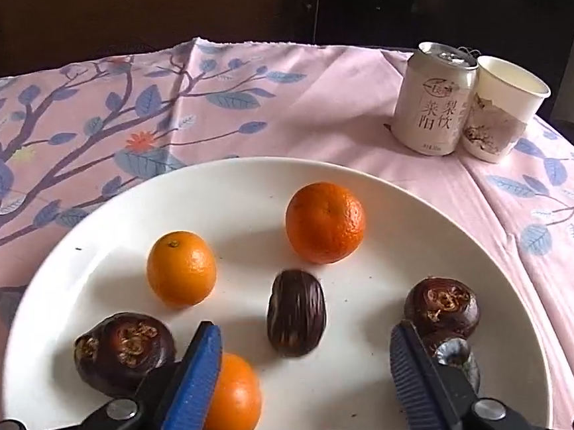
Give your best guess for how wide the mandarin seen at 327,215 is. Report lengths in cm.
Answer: Approximately 4.4 cm.
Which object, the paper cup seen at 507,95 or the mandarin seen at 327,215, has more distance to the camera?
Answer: The paper cup.
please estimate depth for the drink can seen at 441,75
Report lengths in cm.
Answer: Approximately 29.7 cm.
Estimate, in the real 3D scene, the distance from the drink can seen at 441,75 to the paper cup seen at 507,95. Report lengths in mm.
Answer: Approximately 63 mm.
